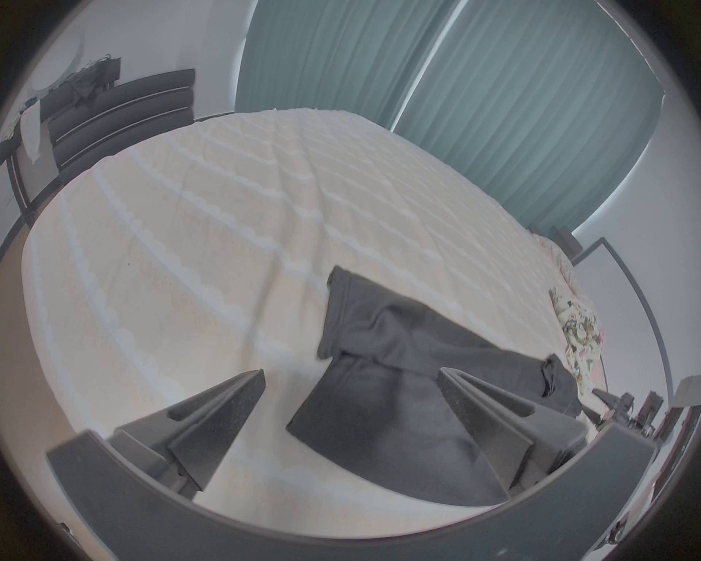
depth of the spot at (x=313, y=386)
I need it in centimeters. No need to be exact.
13 centimeters

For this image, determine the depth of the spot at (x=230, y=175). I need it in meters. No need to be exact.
0.23 meters

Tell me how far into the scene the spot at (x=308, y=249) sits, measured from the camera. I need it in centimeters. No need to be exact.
20 centimeters

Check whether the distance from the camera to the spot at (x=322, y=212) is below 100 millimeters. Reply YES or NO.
NO

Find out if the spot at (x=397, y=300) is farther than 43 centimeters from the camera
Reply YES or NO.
NO

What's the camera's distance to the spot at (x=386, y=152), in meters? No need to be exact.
0.56 meters

